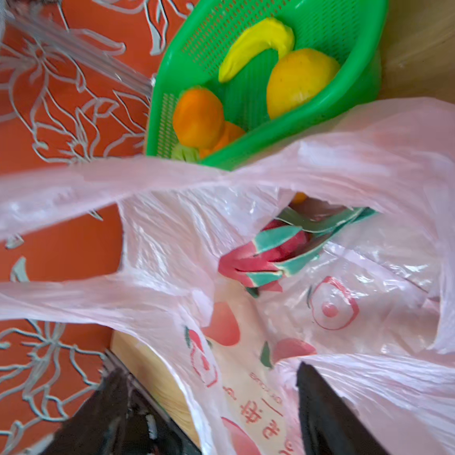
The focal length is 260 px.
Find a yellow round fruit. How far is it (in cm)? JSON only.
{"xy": [304, 71], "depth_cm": 25.1}
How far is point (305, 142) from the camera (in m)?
0.137
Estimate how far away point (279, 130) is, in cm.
23.6
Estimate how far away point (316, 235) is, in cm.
27.0
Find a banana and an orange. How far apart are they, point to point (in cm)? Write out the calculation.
Banana: at (267, 35), depth ≈ 36.3 cm
Orange: at (199, 113), depth ≈ 33.7 cm
Difference across the image ≈ 14.5 cm
Depth difference = 36.3 - 33.7 = 2.6 cm
Total distance = √(difference across the image² + depth difference²) = √(14.5² + 2.6²) = 14.7 cm
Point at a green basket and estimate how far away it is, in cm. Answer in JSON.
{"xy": [338, 26], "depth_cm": 30.8}
